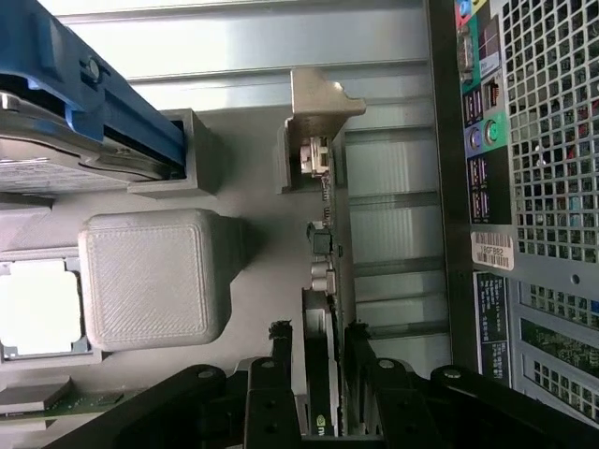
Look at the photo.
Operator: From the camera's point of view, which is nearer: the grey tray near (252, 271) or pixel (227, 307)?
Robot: pixel (227, 307)
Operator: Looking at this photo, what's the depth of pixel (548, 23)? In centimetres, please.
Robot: 13.9
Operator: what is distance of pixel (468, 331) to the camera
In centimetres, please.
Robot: 21.0
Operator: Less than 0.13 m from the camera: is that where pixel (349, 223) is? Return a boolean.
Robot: False
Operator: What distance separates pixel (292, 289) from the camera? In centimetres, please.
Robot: 21.6
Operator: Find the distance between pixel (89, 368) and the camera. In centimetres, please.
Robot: 21.1
